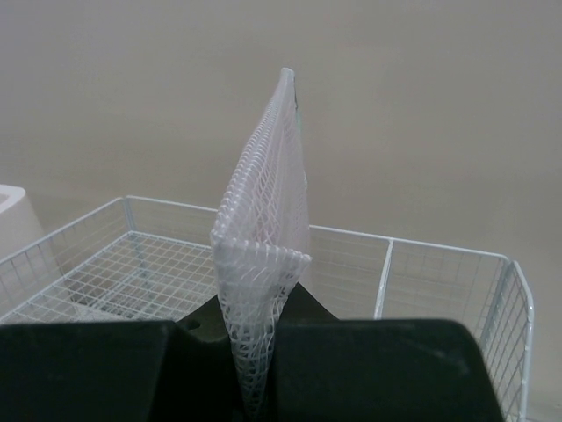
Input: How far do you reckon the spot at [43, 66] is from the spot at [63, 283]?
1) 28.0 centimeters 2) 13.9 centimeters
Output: 1)
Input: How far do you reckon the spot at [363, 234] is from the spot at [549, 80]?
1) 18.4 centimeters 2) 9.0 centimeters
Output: 1)
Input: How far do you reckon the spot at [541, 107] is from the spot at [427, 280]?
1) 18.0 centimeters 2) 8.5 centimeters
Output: 1)
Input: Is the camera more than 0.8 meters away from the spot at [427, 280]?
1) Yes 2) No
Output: 2)
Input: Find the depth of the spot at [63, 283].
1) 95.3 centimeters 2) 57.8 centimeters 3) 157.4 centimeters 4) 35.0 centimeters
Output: 4)
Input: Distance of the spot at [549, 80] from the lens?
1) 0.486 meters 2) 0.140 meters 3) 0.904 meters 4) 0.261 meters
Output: 4)
